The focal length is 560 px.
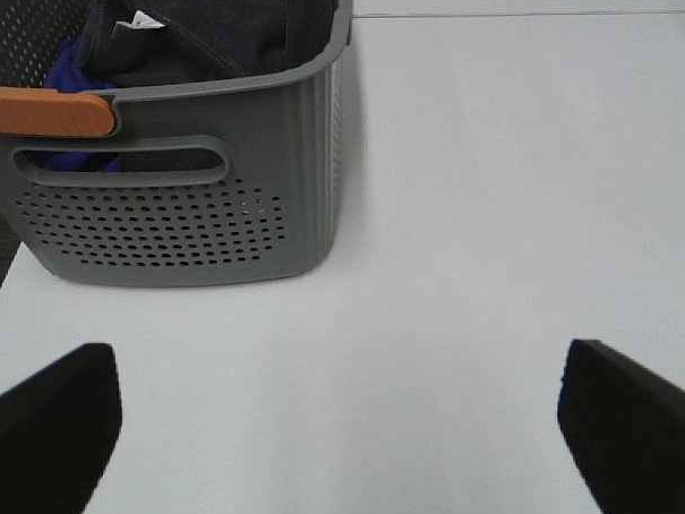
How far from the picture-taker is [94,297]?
0.433m

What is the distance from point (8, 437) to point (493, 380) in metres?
0.345

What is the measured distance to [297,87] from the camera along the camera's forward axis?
29.1cm

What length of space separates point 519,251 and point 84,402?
402mm

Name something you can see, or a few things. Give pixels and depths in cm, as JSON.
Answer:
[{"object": "orange handle", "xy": [43, 109], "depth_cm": 28.1}, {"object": "grey perforated basket", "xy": [174, 221], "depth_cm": 36.6}, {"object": "blue cloth", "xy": [65, 74], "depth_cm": 46.6}, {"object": "dark navy-black towel", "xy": [224, 26], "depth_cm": 44.1}]

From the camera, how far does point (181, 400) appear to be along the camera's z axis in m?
0.382

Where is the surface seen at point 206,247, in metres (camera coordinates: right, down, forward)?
(-0.095, -0.007, 0.392)

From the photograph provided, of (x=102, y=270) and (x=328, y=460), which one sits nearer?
(x=328, y=460)

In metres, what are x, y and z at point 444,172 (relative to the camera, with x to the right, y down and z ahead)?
(0.094, -0.078, 0.516)

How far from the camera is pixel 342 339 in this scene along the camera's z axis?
0.409m

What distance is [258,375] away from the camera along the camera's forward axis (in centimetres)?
39.2

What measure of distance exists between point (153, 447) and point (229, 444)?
4.8 cm

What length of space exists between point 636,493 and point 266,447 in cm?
29.3

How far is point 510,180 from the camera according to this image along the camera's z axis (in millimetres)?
508

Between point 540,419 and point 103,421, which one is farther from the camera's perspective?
point 540,419

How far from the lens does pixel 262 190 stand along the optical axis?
13.83 inches

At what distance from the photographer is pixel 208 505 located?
1.119 ft

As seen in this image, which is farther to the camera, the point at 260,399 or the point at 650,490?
the point at 260,399
